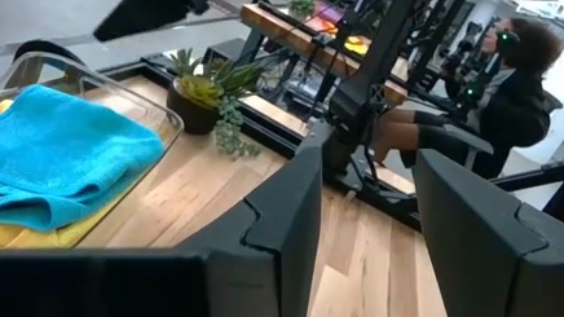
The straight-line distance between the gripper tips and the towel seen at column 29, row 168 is 0.34 meters.
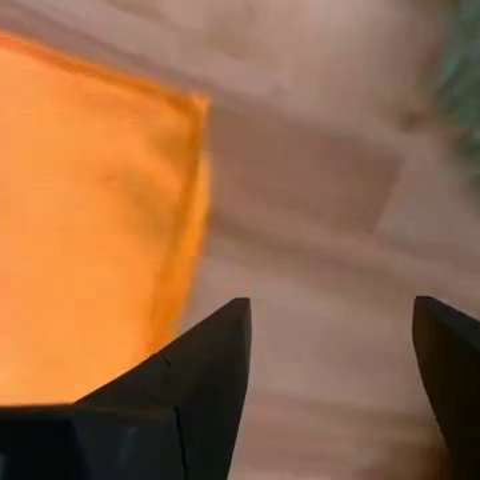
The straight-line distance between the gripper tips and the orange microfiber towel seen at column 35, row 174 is 0.13 meters.
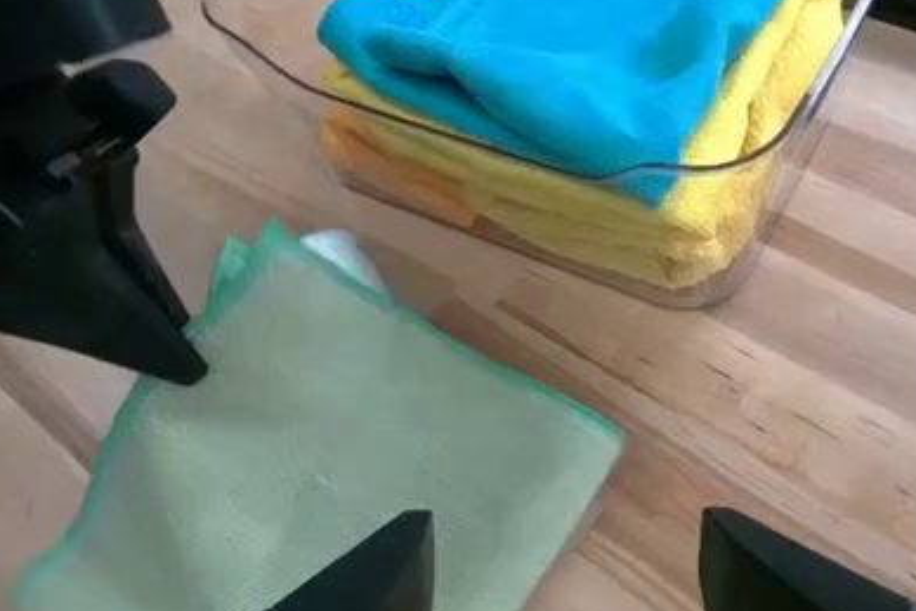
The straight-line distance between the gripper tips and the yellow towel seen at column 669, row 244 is 0.22 meters.
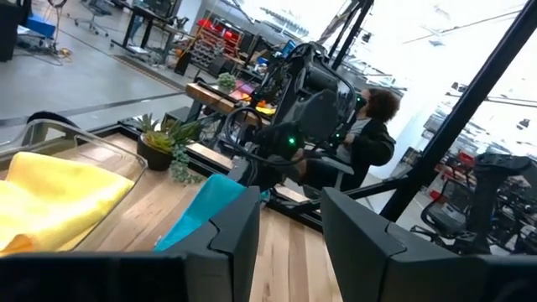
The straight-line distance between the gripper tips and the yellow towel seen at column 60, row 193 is 0.36 meters.
